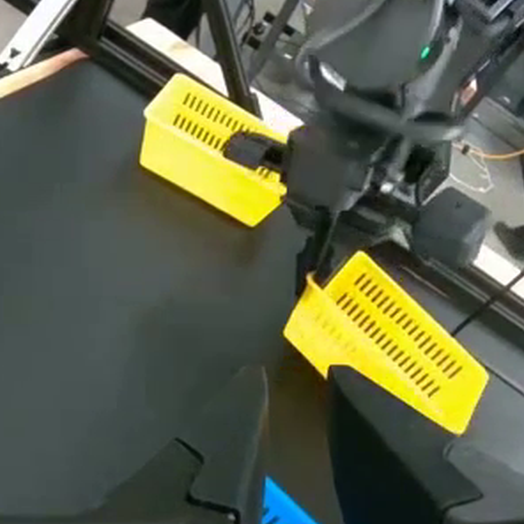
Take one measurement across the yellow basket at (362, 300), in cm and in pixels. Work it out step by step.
Actual size ≈ 17.0 cm
Edges: (309, 279), (463, 429)
Apparent size = √((463 − 309)² + (429 − 279)²) = 215 px
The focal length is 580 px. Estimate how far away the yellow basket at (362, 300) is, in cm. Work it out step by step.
Distance from the camera = focal length × actual size / apparent size = 580 × 17.0 / 215 = 45.9 cm
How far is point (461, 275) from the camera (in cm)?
70.3
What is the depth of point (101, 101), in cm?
59.6
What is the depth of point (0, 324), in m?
0.365
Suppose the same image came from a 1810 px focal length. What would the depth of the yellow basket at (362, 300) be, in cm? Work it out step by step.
Distance from the camera = focal length × actual size / apparent size = 1810 × 17.0 / 215 = 143.1 cm
